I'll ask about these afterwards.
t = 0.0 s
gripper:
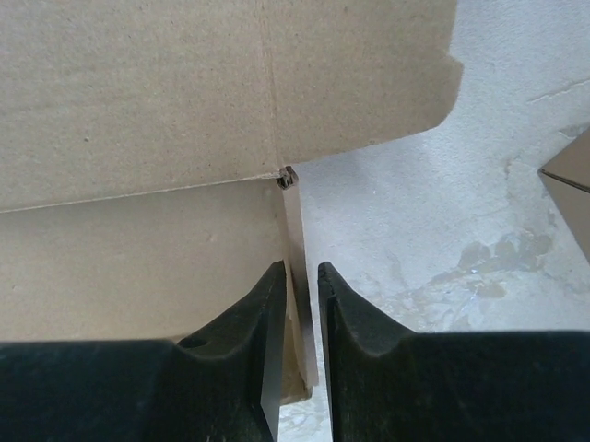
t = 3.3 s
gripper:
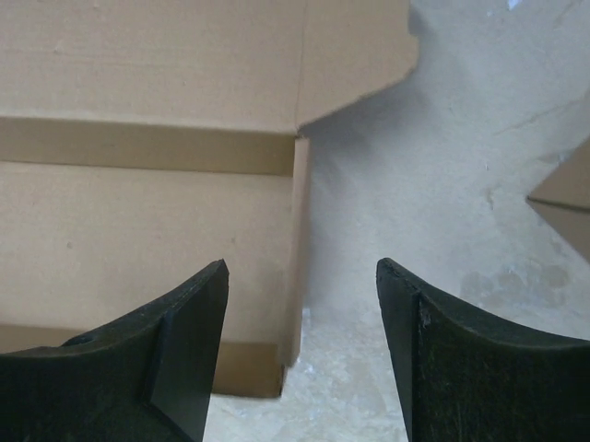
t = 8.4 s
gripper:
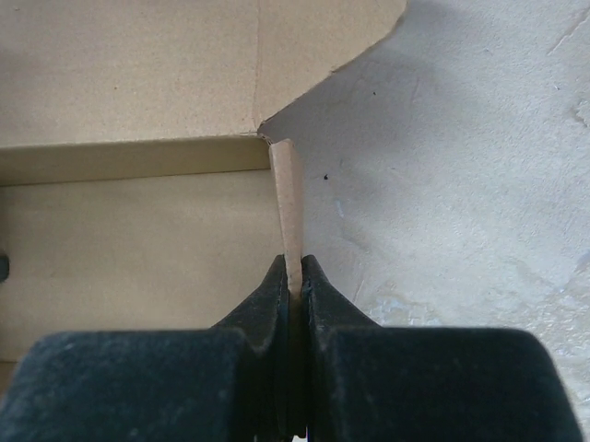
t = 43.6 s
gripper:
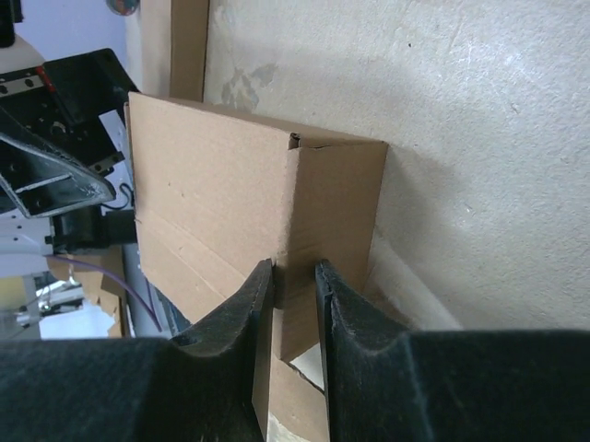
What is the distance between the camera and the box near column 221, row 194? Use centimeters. 17.0 centimetres
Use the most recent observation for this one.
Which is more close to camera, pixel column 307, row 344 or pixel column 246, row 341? pixel column 246, row 341
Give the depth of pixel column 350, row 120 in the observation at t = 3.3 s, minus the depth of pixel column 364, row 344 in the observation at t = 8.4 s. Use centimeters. 15.7 centimetres
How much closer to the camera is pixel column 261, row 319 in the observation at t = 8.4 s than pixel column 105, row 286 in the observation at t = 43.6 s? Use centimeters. 79.5 centimetres
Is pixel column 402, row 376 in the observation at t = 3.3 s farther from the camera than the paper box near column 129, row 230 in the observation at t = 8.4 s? no
